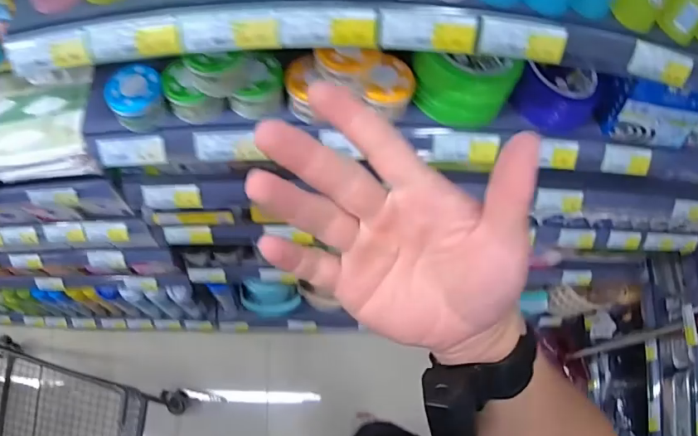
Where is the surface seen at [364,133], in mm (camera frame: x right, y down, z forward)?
(8, -43, 256)

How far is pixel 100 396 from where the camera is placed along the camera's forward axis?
115.5 cm

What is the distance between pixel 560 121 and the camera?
0.611m

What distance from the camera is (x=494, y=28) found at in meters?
0.416

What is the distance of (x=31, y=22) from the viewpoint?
0.375 meters

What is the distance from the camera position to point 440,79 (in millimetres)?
547

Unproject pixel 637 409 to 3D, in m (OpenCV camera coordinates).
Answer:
(0.969, 0.572, 1.378)

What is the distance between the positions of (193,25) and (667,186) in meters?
0.849

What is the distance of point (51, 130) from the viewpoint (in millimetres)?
605

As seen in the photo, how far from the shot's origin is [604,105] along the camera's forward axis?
597mm

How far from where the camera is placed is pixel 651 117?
0.570 m

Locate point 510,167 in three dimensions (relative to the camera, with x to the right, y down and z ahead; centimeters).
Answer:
(8.1, -2.6, 24.5)

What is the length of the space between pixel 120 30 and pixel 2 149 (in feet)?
1.245

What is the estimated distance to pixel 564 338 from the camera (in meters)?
1.441
